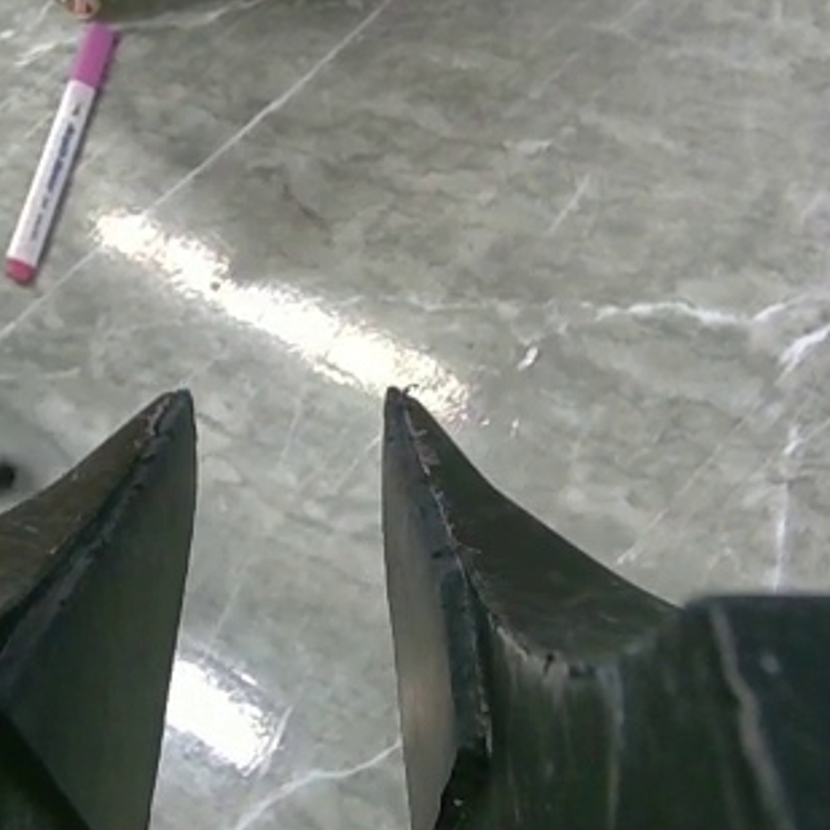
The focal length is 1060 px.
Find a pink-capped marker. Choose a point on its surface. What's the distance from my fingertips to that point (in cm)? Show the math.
Where the fingertips would meet: at (282, 421), depth ≈ 14.9 cm
Pink-capped marker: at (47, 189), depth ≈ 45.9 cm
Forward = object depth - fingertip depth = 45.9 - 14.9 = 31.0 cm
Right of the fingertips ≈ -11.4 cm
Down from the fingertips ≈ -6.2 cm
Straight-line distance = √(forward² + right² + down²) = √(31.0² + (-11.4)² + (-6.2)²) = 33.6 cm
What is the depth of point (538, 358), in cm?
38.0
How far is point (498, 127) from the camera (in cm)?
41.5
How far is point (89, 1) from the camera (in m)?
0.484
